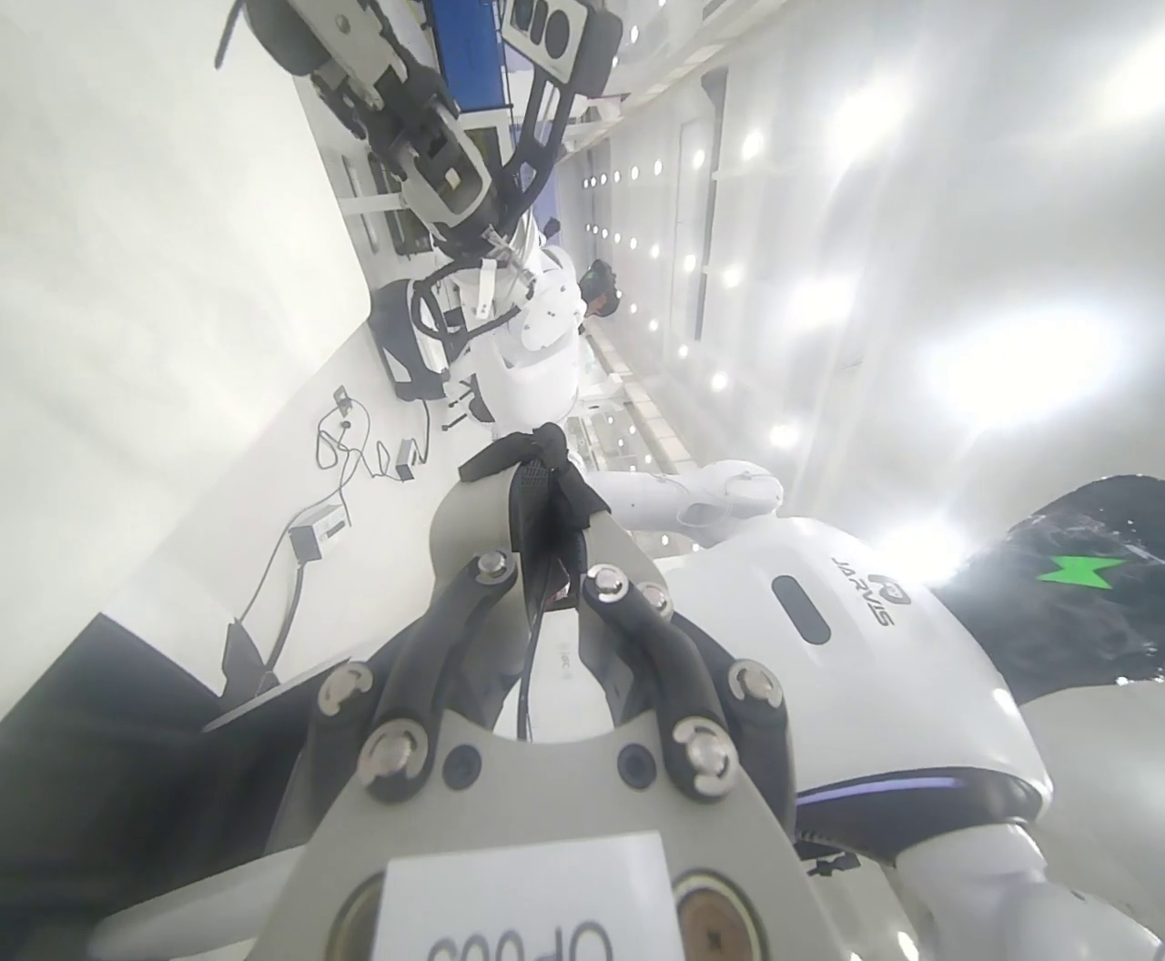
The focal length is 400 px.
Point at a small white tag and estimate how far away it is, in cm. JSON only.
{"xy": [596, 899], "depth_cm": 4.7}
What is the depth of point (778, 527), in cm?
46.1
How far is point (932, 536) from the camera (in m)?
3.181
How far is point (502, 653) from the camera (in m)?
0.091
